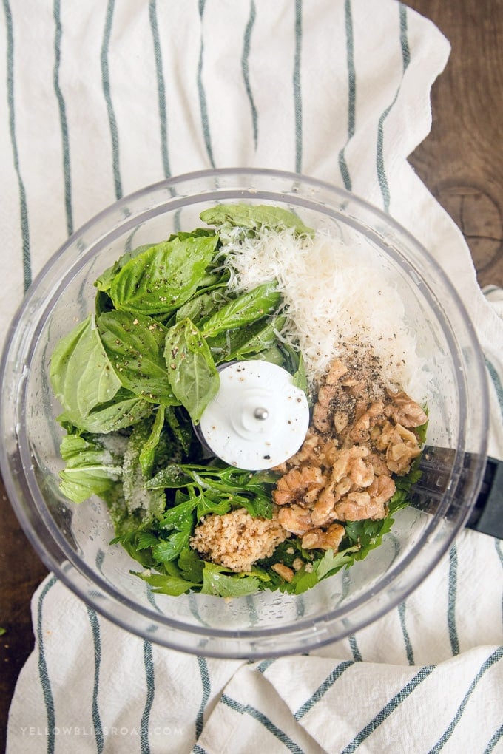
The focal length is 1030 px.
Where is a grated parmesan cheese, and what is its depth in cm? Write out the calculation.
Position in the image: (333, 302)
Edges: (231, 233), (430, 378)
Apparent size = √((430 − 231)² + (378 − 233)²) = 246 px
Actual size ≈ 9.5 cm
Distance = focal length × actual size / apparent size = 1030 × 9.5 / 246 = 39.8 cm
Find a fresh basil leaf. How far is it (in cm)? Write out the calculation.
Position in the image: (254, 217)
Edges: (200, 213), (312, 231)
Apparent size = √((312 − 200)² + (231 − 213)²) = 113 px
Actual size ≈ 4.4 cm
Distance = focal length × actual size / apparent size = 1030 × 4.4 / 113 = 40.1 cm
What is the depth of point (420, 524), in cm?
39.3
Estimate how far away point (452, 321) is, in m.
0.40
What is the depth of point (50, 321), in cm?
40.0
